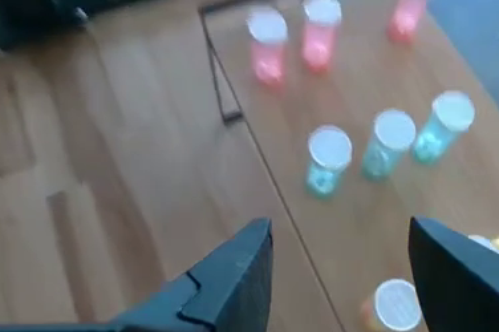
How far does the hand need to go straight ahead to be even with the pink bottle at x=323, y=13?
Around 0.232 meters

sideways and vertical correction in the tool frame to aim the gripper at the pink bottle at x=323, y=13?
Right 0.001 meters and up 0.045 meters

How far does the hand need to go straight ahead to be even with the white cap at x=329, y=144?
Around 0.160 meters

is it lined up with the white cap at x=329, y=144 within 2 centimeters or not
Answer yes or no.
No

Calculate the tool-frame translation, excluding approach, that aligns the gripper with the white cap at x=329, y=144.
Right 0.003 meters and down 0.030 meters

